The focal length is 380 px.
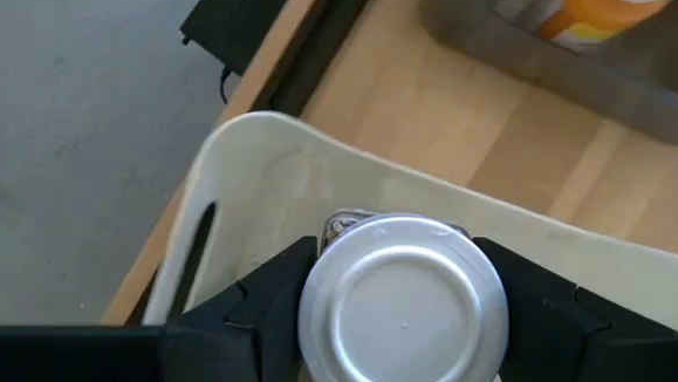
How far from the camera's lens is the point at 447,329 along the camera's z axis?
0.08m

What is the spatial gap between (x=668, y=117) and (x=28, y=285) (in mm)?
1434

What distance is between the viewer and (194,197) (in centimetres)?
14.0

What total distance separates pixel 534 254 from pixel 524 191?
36mm

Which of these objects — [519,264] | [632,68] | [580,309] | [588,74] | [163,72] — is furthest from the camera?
[163,72]

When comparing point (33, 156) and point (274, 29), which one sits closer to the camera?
point (274, 29)

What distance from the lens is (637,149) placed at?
20.1cm

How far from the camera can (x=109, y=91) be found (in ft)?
3.53

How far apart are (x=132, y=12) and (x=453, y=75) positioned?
45.24 inches

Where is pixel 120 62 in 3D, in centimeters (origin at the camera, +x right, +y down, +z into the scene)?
(-60.7, -35.7, 107.0)

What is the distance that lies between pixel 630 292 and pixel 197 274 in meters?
0.23

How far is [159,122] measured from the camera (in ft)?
3.51

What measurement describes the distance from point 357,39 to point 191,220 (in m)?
0.13

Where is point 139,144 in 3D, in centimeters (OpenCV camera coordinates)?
(-55.3, -12.9, 107.6)

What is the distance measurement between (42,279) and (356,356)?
135.1 cm

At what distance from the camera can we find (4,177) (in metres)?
1.10

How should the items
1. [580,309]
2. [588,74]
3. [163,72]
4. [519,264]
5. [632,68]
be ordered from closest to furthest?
1. [580,309]
2. [519,264]
3. [588,74]
4. [632,68]
5. [163,72]

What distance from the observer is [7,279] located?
3.662 feet

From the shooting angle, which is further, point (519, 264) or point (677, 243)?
point (677, 243)

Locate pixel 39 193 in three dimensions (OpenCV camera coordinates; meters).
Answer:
(-0.846, 0.008, 1.101)

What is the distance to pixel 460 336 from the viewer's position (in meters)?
0.08

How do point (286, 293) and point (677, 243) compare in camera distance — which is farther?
point (677, 243)

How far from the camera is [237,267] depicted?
0.20 m
